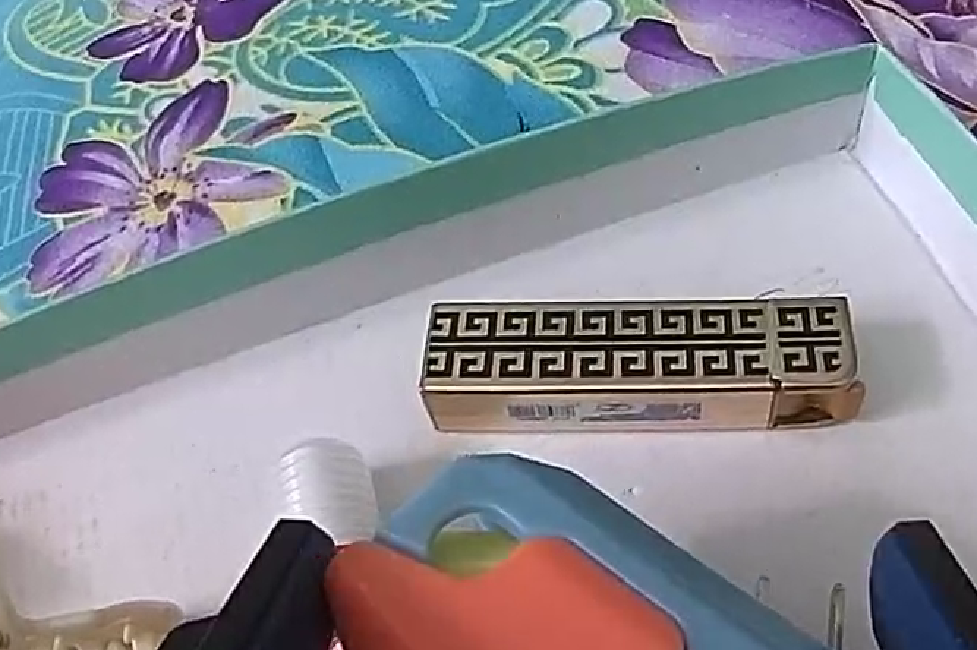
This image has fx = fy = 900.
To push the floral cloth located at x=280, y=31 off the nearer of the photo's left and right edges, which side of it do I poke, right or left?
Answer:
Right
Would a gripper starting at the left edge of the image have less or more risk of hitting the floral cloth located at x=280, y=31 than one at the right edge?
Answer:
More
